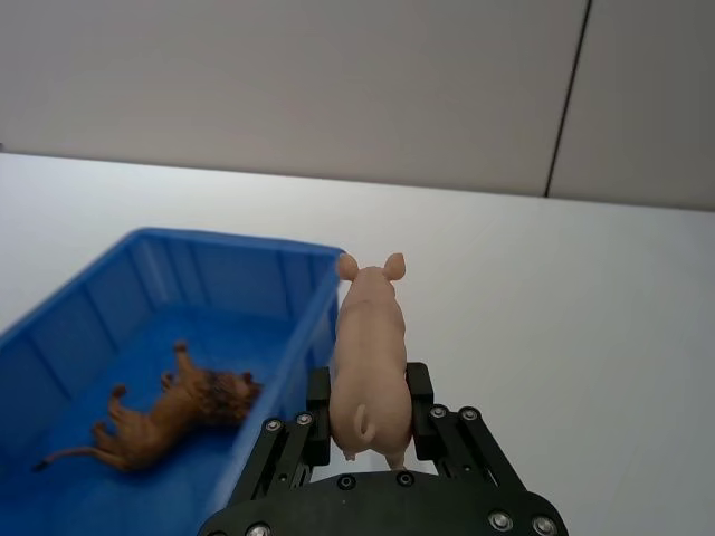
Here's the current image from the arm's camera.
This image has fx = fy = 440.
Say the depth of the pale pink pig doll seen at 372,335. 165 mm
the depth at point 55,400? 284 mm
Give me the depth of point 314,360. 280 mm
Give me the direct distance from the pale pink pig doll seen at 372,335 to point 158,115. 557 mm
is point 158,115 further away than 1000 mm from cam
Return a boolean. false
